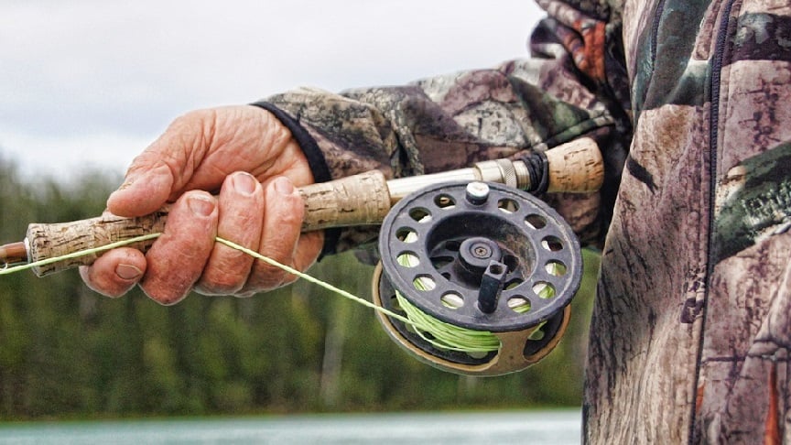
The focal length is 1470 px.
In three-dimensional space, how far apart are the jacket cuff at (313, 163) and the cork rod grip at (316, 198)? About 1.6 in.
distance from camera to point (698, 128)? About 23.0 in.
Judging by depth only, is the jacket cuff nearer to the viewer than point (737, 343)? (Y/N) N.
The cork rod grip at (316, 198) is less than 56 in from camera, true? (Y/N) Y.
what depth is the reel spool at About 25.5 in.
